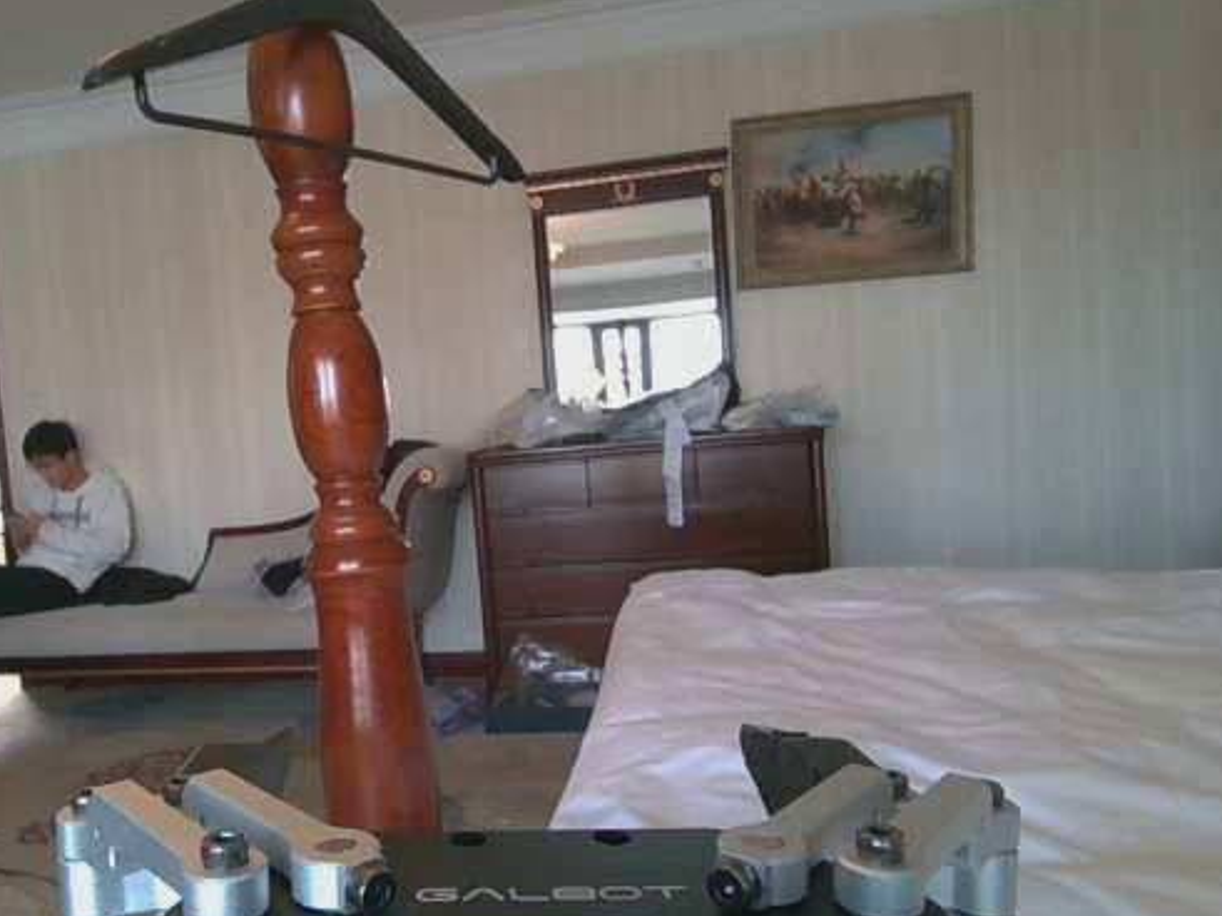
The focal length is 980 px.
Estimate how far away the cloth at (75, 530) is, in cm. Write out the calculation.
Physical size ≈ 34.5 cm
Edge pixels: (41, 530), (130, 530)
Apparent size = 130 - 41 = 89 px
Distance = focal length · physical size / apparent size = 980 · 34.5 / 89 = 379.9 cm
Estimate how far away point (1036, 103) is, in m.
3.375
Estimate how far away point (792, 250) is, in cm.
357.2
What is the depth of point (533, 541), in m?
3.371
